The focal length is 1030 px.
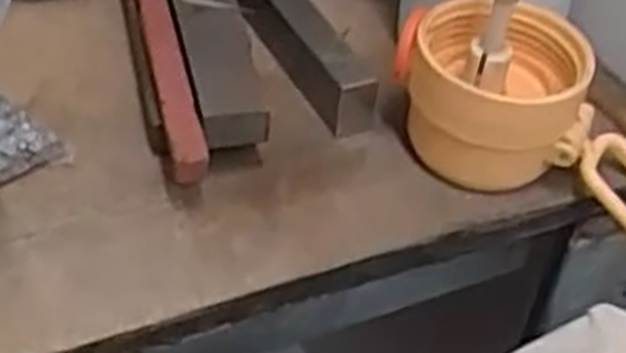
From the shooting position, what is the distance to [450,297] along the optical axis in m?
0.45

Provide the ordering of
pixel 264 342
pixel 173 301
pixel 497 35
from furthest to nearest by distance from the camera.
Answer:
pixel 264 342, pixel 497 35, pixel 173 301

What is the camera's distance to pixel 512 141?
36.3 centimetres

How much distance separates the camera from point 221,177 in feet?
1.27

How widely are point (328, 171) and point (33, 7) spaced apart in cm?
16.4

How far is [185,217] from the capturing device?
14.38 inches

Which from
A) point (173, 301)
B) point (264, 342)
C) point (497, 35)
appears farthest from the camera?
point (264, 342)

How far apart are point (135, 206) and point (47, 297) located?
0.162ft

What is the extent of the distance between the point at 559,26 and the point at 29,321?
0.707ft

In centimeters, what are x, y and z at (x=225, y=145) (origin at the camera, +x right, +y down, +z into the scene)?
(-3.1, -1.1, 36.9)

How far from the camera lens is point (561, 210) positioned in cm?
38.4

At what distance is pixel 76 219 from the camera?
363mm

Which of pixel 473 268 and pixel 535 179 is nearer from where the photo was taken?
pixel 535 179

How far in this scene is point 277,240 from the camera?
14.26 inches

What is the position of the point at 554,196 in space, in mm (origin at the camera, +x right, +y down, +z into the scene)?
(90, 7, 381)

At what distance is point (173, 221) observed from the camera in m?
0.36

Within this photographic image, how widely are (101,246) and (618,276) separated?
21.3cm

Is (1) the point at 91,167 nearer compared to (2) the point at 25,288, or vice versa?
(2) the point at 25,288

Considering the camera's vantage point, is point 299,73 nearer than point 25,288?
No

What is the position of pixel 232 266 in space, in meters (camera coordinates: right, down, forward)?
(-0.027, 0.030, 0.347)

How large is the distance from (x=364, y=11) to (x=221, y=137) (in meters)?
0.15

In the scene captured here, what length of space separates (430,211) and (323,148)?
0.05 metres

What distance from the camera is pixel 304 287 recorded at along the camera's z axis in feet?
1.15
